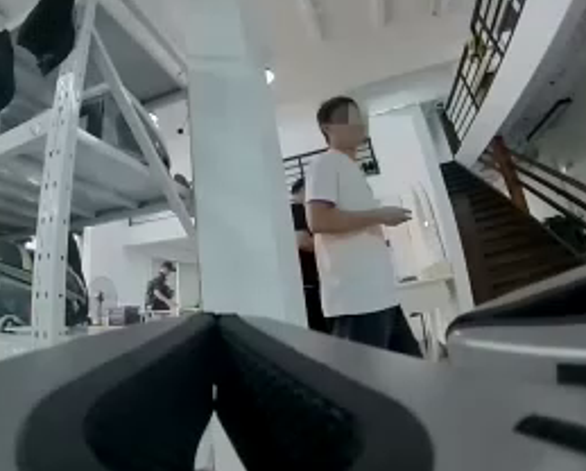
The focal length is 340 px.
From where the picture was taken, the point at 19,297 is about 72.3 cm away.
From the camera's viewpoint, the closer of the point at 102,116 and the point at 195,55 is the point at 102,116.
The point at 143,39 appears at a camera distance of 83.0 cm.
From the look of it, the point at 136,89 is 105.4 cm from the camera.
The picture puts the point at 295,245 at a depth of 101.1 cm.
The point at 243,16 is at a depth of 97.2 cm.
